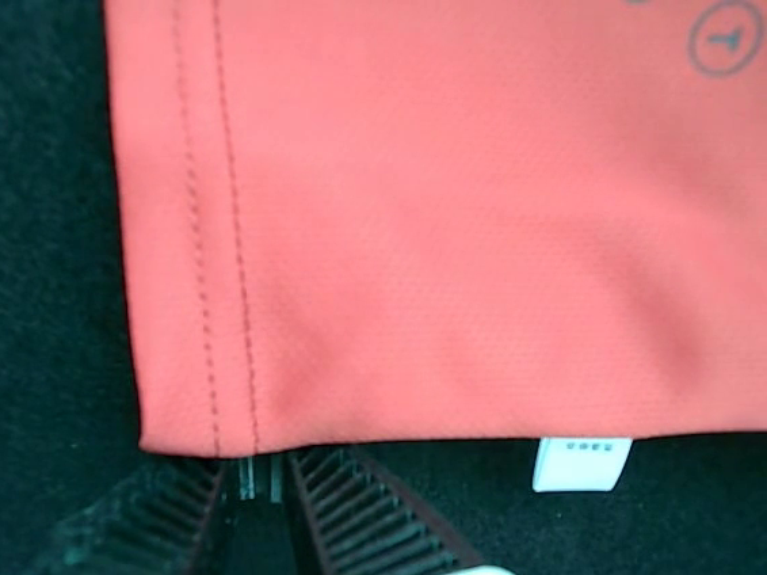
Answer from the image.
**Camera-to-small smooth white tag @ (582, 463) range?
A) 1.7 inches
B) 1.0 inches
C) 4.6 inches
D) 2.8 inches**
C

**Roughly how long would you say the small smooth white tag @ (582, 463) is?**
0.7 inches

